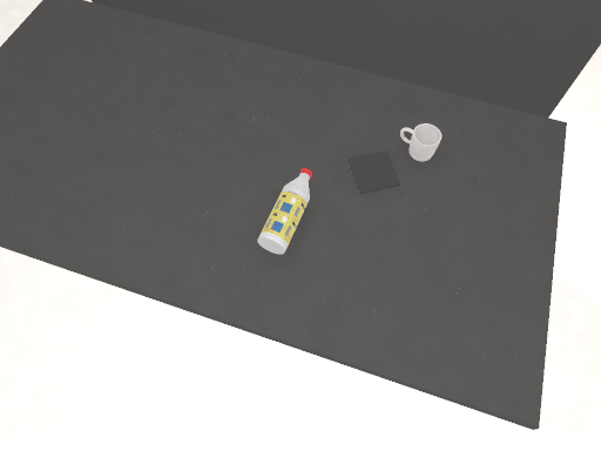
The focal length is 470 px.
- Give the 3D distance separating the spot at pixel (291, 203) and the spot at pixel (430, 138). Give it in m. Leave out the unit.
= 0.43
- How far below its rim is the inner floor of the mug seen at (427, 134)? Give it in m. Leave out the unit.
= 0.07
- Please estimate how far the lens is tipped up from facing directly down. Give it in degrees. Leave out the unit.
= 28
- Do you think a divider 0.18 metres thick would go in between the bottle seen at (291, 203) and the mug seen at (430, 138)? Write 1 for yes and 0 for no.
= 1
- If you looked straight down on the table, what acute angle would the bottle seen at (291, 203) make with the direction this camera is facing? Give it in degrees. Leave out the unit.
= 20
